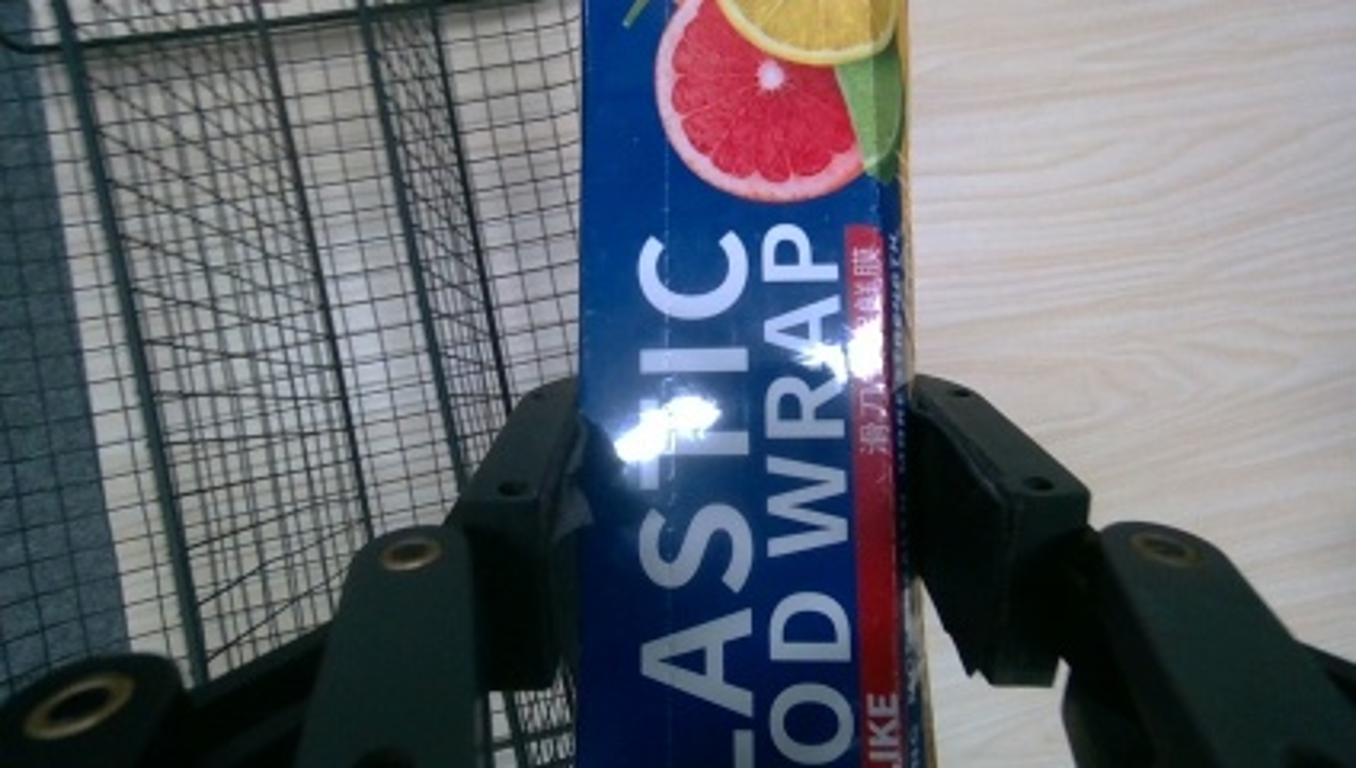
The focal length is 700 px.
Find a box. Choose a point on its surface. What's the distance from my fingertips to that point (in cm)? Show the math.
Where the fingertips would meet: at (737, 430), depth ~ 11.4 cm
Box: at (746, 328), depth ~ 7.9 cm
Forward = object depth - fingertip depth = 7.9 - 11.4 = -3.5 cm
Right of the fingertips ~ -0.2 cm
Down from the fingertips ~ -1.4 cm
Distance = sqrt(forward**2 + right**2 + down**2) = sqrt((-3.5)**2 + (-0.2)**2 + (-1.4)**2) = 3.8 cm
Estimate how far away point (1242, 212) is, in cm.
38.4
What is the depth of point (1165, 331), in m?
0.38
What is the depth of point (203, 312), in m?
0.32
